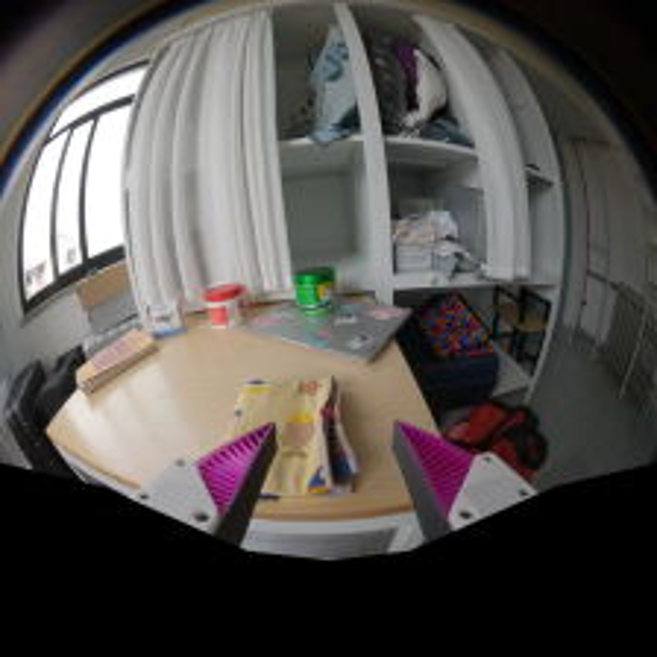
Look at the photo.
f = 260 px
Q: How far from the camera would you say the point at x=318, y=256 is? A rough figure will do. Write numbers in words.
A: One hundred fourteen centimetres.
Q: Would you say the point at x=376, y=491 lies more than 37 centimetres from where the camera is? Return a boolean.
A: False
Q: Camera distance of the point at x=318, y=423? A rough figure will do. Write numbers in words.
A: Twenty-seven centimetres.
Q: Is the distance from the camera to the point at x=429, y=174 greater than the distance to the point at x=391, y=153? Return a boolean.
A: True
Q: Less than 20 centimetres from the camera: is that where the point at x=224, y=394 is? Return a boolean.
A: False
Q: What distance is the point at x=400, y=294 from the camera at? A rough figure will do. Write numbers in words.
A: One hundred fifteen centimetres.
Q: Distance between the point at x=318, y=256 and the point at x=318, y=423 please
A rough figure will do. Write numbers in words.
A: Ninety-seven centimetres.
